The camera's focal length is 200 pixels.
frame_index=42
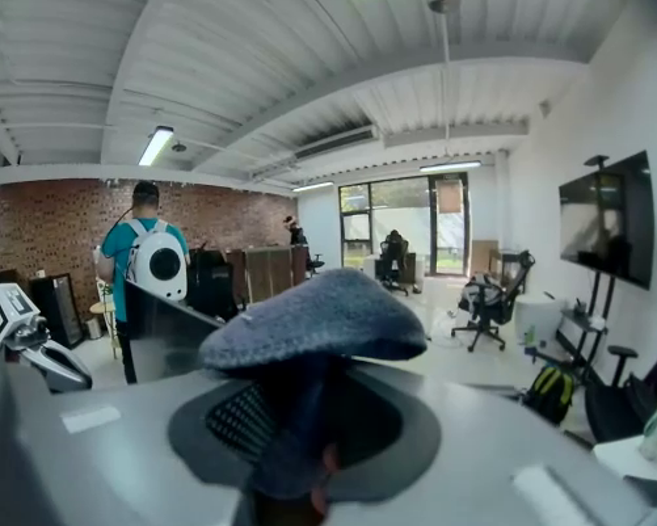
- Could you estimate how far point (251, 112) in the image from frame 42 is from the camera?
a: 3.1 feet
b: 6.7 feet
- b
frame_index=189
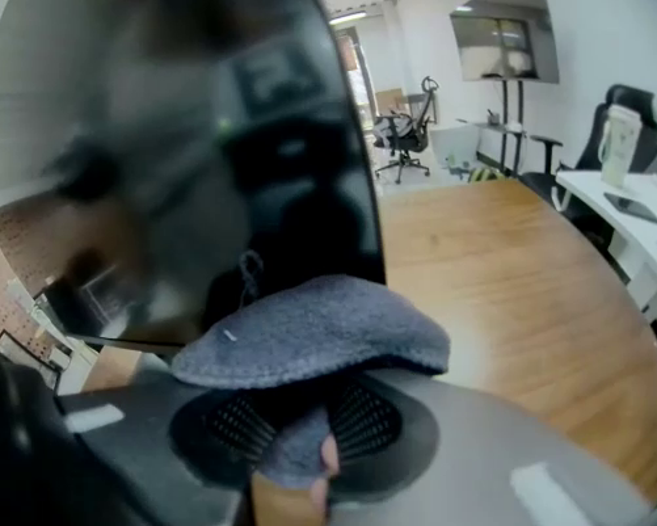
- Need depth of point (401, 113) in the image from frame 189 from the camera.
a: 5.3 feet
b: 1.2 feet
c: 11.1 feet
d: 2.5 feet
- a
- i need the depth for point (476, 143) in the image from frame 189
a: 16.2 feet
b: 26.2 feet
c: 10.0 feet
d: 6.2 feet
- d
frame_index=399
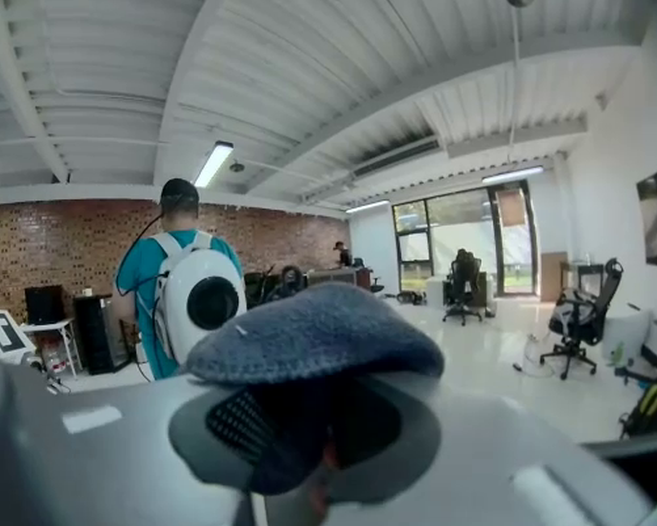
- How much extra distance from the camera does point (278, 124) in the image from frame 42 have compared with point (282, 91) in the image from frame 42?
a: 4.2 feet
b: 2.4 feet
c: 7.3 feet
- b
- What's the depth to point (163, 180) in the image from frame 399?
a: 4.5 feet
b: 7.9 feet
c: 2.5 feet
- b
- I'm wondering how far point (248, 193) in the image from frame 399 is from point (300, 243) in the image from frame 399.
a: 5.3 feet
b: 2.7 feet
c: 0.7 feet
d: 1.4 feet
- a
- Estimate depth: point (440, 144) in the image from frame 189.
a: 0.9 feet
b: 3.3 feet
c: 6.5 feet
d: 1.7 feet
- c
